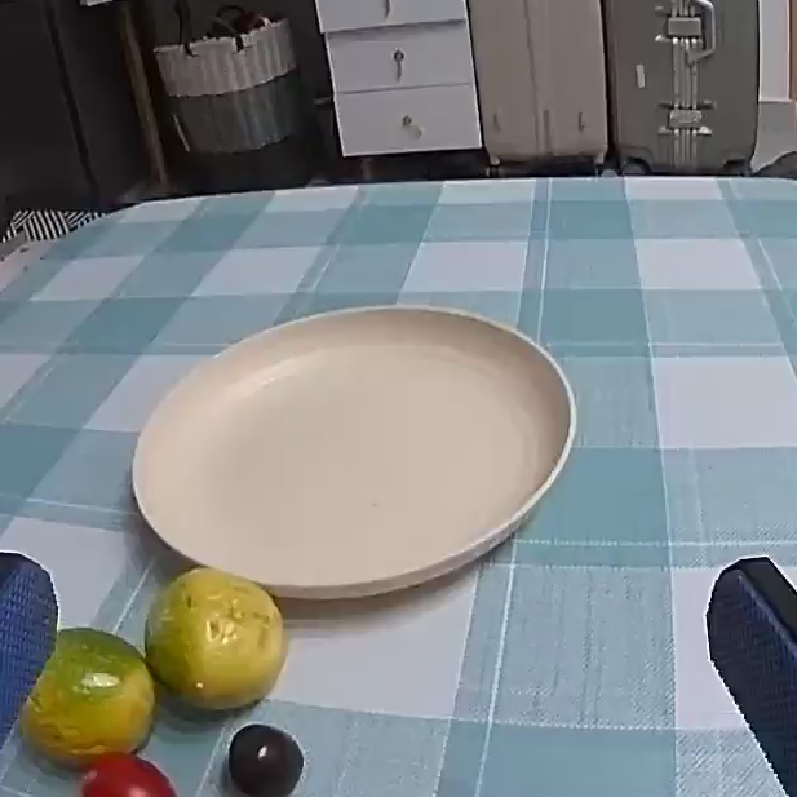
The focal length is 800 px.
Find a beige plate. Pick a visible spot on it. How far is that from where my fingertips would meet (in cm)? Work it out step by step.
Where the fingertips would meet: pixel (389, 566), depth ≈ 12.9 cm
Beige plate: pixel (348, 454), depth ≈ 39.7 cm
Ahead = object depth - fingertip depth = 39.7 - 12.9 = 26.8 cm
Right of the fingertips ≈ -1.9 cm
Down from the fingertips ≈ 1.7 cm
Distance = √(ahead² + right² + down²) = √(26.8² + (-1.9)² + 1.7²) = 26.9 cm
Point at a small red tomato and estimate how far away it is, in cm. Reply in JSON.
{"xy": [111, 779], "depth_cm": 22.0}
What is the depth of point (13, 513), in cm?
39.0
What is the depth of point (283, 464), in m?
0.39
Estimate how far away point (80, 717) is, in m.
0.23
